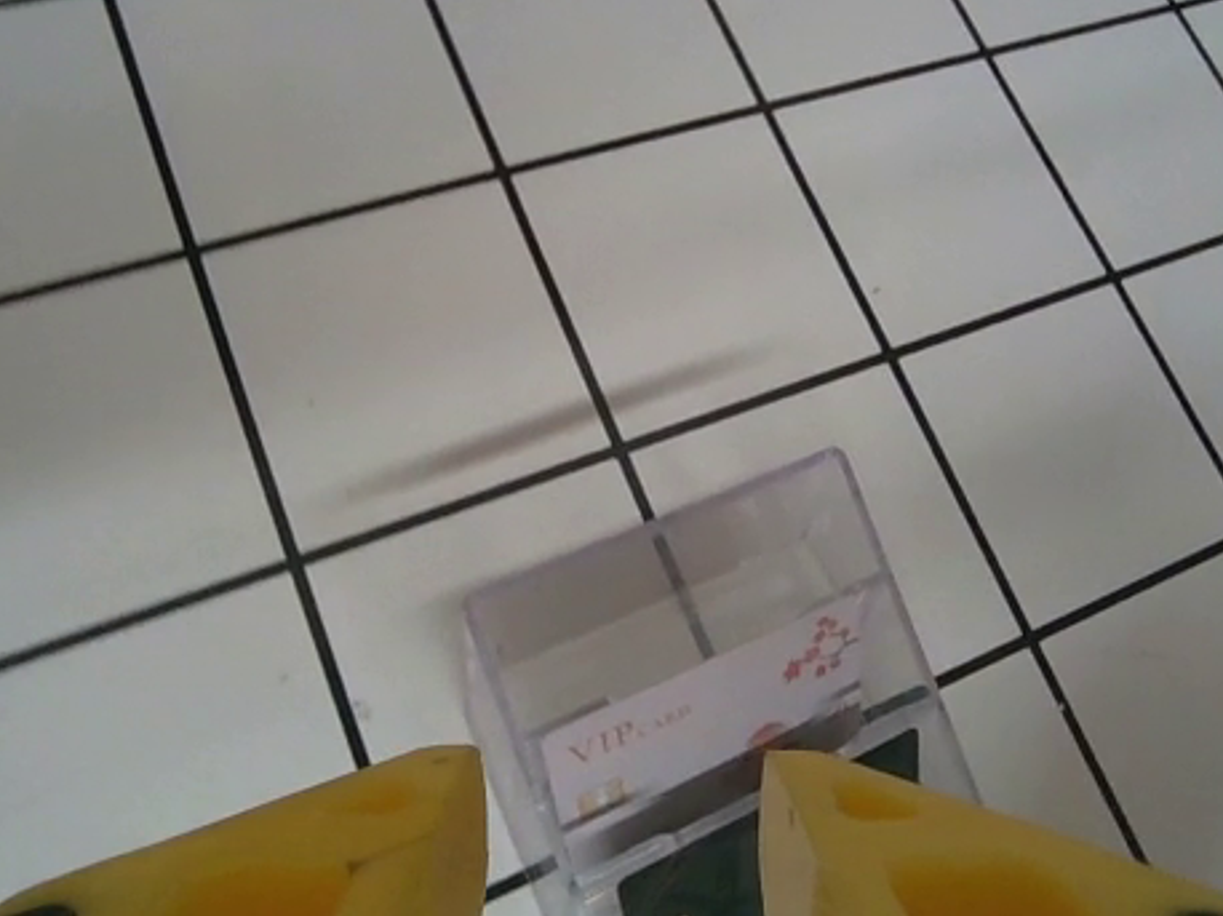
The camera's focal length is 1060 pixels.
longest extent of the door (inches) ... can't see any door
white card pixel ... (695, 709)
